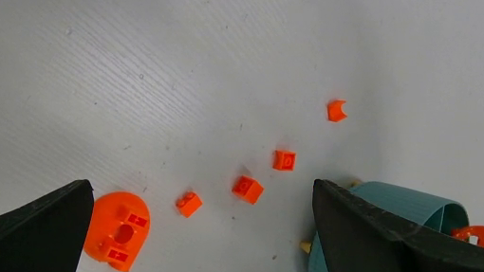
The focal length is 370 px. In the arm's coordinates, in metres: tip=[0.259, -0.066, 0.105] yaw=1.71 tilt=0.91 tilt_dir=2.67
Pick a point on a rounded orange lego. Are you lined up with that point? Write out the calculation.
Rounded orange lego: at (120, 225)
Where the gripper would land if lowered vertically: (110, 150)
Gap right in the image ≈ -0.001 m
Gap up in the image ≈ -0.045 m
Image right, in the arm's axes = (cos(yaw), sin(yaw)) = (cos(1.71), sin(1.71)) = (-0.139, 0.990)
Image up, in the arm's axes = (-sin(yaw), cos(yaw)) = (-0.990, -0.139)
Move = gap right × image right + gap up × image up = -0.001 × (-0.139, 0.990) + (-0.045) × (-0.990, -0.139) = (0.045, 0.005) m
Goal = tip + move = (0.259, -0.066) + (0.045, 0.005) = (0.304, -0.061) m
Distance to move = √(0.045² + 0.005²) = 0.045 m
Lined up (within 0.02 m)? 0.045 ≥ 0.02, so no
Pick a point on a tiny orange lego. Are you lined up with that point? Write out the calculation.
Tiny orange lego: at (248, 190)
Where the gripper would land if lowered vertically: (110, 150)
Gap right in the image ≈ 0.100 m
Gap up in the image ≈ -0.041 m
Image right, in the arm's axes = (cos(yaw), sin(yaw)) = (cos(1.71), sin(1.71)) = (-0.139, 0.990)
Image up, in the arm's axes = (-sin(yaw), cos(yaw)) = (-0.990, -0.139)
Move = gap right × image right + gap up × image up = 0.100 × (-0.139, 0.990) + (-0.041) × (-0.990, -0.139) = (0.027, 0.105) m
Goal = tip + move = (0.259, -0.066) + (0.027, 0.105) = (0.286, 0.039) m
Distance to move = √(0.027² + 0.105²) = 0.108 m
Lined up (within 0.02 m)? 0.108 ≥ 0.02, so no
